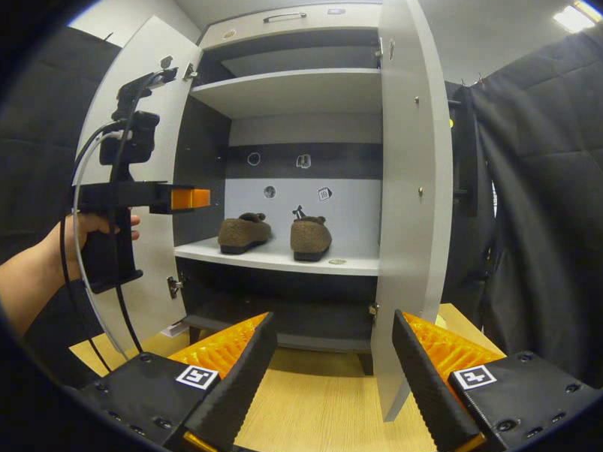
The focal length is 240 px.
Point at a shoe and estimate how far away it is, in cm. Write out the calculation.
Location: (309, 231)
Edge pixels: (290, 239), (331, 239)
Size in the image = 331 - 290 = 41 px
Actual size ≈ 8.4 cm
Distance = focal length · actual size / size in the image = 240 · 8.4 / 41 = 49.2 cm
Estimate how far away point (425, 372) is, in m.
0.077
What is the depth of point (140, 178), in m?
0.338
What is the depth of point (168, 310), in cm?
38.2
